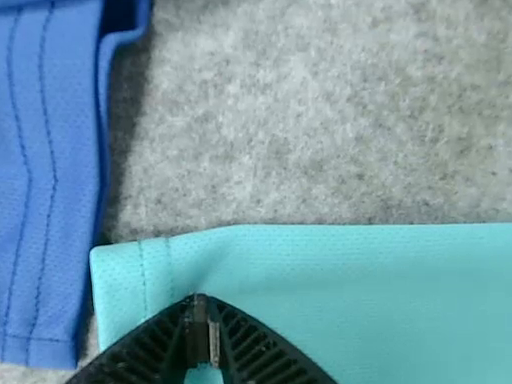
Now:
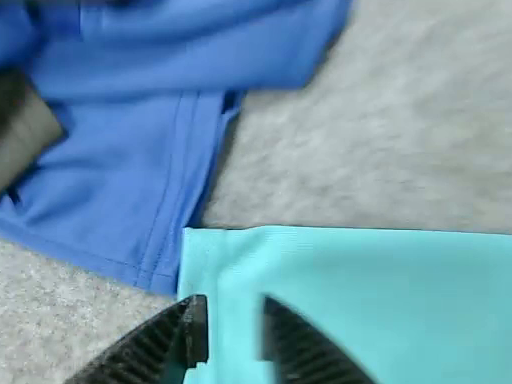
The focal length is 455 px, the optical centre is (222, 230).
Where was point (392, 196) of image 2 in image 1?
[436, 165]
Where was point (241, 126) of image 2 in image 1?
[157, 59]
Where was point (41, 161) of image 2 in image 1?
out of view
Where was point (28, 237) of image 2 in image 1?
out of view
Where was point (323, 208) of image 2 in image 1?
[316, 197]
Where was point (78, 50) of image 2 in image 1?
out of view
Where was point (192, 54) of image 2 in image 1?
out of view
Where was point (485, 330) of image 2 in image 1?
out of view
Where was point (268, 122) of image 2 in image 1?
[206, 47]
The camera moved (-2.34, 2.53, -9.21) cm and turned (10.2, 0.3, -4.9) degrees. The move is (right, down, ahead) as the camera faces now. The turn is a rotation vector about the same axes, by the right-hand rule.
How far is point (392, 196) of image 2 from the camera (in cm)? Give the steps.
Same point in image 1: (436, 165)
Lens distortion: small
Without the rotation = (436, 165) rotated by (-10.2, -0.3, 4.9) degrees = (433, 265)
Parallax in y = 265 - 196 = 69 px
Pixels from centre = 265 - 230 = 35 px
Depth = (focal length · move down - pixels from centre · move ahead) / parallax = (455 · 2.53 - 35 · (-9.21)) / 69 = (1151.15 - (-322.35)) / 69 = 1473.5 / 69 = 21.4 cm
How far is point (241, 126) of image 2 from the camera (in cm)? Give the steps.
Same point in image 1: (157, 59)
Lens distortion: small
Without the rotation = (157, 59) rotated by (-10.2, -0.3, 4.9) degrees = (169, 142)
Parallax in x = 169 - 241 = -72 px
Pixels from centre = 169 - 222 = -53 px
Depth = (focal length · move right - pixels from centre · move ahead) / parallax = (455 · (-2.34) - (-53) · (-9.21)) / (-72) = (-1064.7 - 488.13) / (-72) = -1552.83 / (-72) = 21.6 cm
